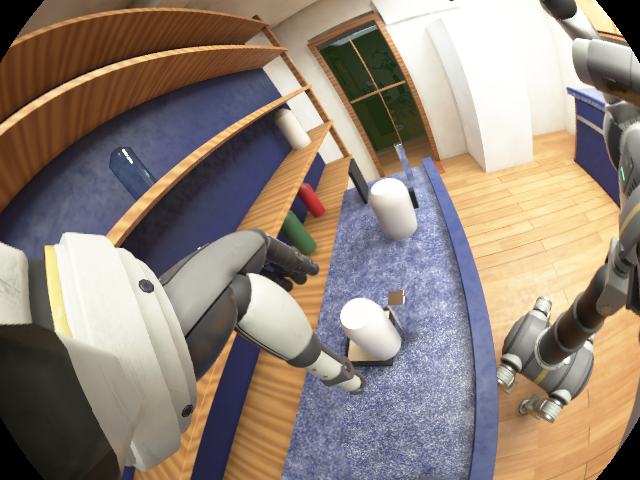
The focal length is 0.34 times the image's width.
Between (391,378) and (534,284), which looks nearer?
(391,378)

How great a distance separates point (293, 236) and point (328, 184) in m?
0.770

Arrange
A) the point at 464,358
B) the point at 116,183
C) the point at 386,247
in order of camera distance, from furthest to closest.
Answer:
the point at 386,247 > the point at 116,183 > the point at 464,358

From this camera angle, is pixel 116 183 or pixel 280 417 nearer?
pixel 116 183

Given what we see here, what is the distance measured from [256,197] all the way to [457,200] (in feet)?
6.864

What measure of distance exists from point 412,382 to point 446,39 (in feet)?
8.870

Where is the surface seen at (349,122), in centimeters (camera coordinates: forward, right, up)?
(266.1, 39.7, 158.2)

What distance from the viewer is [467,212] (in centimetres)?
189.7

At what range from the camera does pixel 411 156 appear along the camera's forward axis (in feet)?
10.482

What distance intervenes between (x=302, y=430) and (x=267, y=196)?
39.52 inches

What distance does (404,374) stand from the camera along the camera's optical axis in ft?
1.721

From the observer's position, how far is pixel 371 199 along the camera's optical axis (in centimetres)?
83.4

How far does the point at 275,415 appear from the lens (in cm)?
62.2

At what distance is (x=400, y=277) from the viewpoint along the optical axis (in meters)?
0.774

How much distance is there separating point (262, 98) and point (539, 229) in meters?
2.578

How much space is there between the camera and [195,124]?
2.728 feet

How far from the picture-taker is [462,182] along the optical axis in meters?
2.203

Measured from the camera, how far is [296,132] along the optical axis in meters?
1.349

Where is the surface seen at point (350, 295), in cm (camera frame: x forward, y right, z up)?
(84.1, 12.0, -21.8)

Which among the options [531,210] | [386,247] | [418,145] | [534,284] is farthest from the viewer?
[418,145]

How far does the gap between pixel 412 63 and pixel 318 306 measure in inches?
111.57

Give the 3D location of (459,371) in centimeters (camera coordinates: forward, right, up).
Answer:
(44.1, 38.1, -35.9)

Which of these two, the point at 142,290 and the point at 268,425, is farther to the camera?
the point at 268,425
